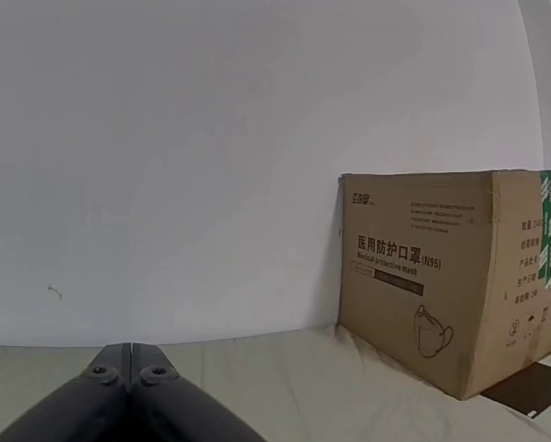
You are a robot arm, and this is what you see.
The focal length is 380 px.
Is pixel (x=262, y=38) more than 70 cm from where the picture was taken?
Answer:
yes
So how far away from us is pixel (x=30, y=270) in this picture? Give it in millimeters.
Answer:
933 mm
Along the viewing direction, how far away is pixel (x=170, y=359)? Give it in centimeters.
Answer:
98.6 cm
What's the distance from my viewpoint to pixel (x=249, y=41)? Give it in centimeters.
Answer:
114.1 cm
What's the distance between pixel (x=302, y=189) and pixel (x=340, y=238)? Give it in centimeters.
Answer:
22.5 cm
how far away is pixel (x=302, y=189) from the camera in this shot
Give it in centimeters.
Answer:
125.5 cm
